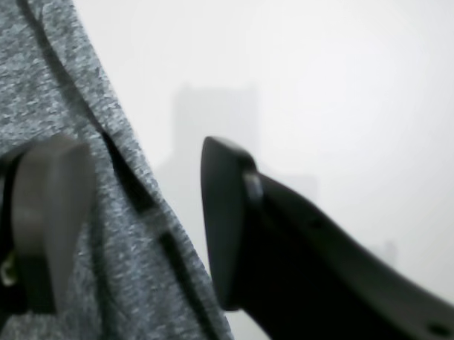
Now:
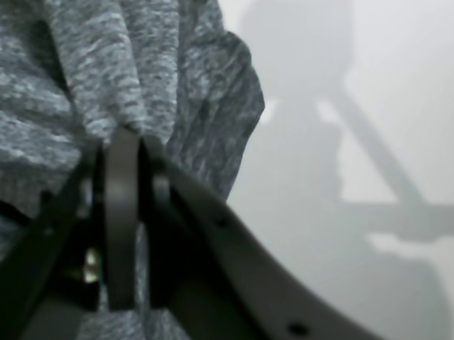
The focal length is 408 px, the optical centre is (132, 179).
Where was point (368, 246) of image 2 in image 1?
out of view
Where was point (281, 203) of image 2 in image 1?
out of view
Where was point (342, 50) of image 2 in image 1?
hidden
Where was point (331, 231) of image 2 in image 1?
out of view
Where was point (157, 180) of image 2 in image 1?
on the gripper
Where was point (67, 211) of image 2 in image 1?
on the gripper
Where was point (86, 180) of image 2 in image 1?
on the gripper
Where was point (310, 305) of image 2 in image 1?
on the gripper
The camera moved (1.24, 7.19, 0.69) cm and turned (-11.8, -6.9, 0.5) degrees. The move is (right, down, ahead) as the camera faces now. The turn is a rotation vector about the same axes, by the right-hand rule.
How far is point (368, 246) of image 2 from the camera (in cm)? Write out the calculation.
Match in image 1: out of view, so can't triangulate
Depth by eye: about 18.4 cm
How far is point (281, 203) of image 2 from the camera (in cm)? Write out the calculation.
Match in image 1: out of view, so can't triangulate
Depth by eye: about 18.8 cm
